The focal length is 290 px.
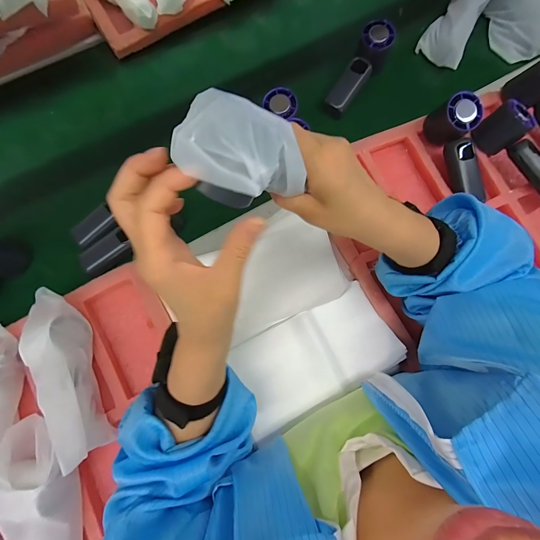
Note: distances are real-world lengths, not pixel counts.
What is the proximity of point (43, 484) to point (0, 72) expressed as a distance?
0.61 meters

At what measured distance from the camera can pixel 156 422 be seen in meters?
0.27

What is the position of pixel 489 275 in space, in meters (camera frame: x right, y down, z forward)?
(0.224, 0.006, 0.298)

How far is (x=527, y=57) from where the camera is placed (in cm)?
50.3

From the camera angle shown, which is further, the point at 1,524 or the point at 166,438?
the point at 1,524

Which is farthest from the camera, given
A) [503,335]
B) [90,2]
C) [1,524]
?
[90,2]

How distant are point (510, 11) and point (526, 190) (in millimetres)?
344

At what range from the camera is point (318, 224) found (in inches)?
10.44

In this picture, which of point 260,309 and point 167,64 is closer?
point 260,309

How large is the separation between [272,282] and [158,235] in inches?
8.60

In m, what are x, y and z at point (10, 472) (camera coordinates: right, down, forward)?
(-0.271, 0.211, 0.304)

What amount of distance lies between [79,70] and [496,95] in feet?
2.36

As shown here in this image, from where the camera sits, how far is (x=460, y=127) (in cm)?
40.0

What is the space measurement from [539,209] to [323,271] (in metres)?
0.34

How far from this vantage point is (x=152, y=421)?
0.27 meters

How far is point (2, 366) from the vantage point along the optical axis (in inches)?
13.41

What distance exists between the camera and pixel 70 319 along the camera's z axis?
1.156ft

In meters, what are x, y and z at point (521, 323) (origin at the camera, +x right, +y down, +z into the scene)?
(0.208, 0.044, 0.241)

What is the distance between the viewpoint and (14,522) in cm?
29.3

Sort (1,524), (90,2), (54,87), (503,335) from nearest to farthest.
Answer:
(503,335) → (1,524) → (90,2) → (54,87)

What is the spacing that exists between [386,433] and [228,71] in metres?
0.62

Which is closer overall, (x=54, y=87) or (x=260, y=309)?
(x=260, y=309)

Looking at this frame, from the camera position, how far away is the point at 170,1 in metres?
0.47
